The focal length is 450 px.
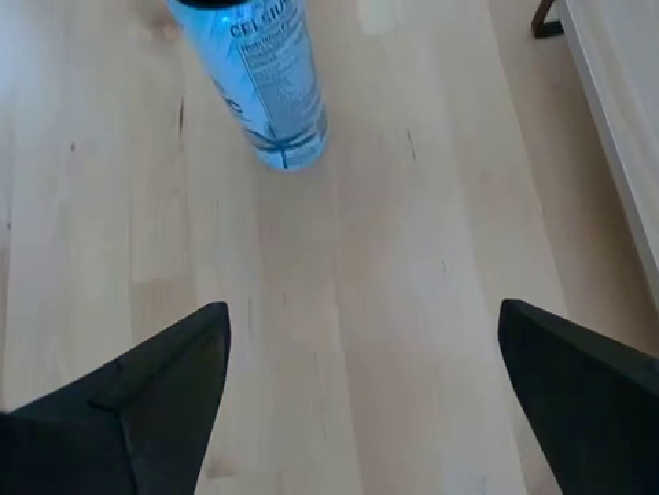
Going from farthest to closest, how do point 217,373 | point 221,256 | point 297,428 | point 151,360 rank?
point 221,256, point 297,428, point 217,373, point 151,360

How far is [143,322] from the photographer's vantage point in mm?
300

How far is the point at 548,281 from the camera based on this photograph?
0.918 feet

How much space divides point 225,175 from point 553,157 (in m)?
0.22

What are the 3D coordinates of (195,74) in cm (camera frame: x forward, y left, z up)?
(34.2, 10.3, 13.3)

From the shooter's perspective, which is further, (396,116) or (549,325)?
(396,116)

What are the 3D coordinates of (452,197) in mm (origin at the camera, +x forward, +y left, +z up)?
(298, -81, 33)

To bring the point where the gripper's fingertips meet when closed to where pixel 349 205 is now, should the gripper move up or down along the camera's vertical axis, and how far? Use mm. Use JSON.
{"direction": "up", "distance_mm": 47}

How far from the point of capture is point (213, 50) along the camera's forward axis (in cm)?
19.2

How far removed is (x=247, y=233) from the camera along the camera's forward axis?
0.31m

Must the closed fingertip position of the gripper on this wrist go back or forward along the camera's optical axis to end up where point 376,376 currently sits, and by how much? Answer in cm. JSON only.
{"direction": "forward", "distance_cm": 16.8}

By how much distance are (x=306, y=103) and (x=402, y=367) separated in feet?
0.55

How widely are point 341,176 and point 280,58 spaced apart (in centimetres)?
11.6

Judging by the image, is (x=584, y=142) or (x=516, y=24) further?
(x=516, y=24)

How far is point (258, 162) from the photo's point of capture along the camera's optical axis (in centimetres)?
31.9

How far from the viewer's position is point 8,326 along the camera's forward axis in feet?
1.02

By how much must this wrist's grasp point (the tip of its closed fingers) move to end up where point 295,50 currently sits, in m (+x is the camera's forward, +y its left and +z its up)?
(0.099, 0.025, 0.111)

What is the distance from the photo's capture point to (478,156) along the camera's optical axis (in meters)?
0.30

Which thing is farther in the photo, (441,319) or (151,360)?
(441,319)

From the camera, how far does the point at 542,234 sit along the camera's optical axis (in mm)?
286

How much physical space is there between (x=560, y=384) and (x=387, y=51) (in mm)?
297

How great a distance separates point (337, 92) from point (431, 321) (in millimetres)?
174

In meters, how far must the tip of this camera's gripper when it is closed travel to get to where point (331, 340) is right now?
0.18

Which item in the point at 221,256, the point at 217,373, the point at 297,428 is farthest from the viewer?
the point at 221,256

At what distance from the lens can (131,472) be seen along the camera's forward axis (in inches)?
2.36

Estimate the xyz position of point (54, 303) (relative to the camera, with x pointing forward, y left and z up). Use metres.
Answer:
(0.310, 0.194, -0.039)

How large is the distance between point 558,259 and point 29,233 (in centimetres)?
36.8
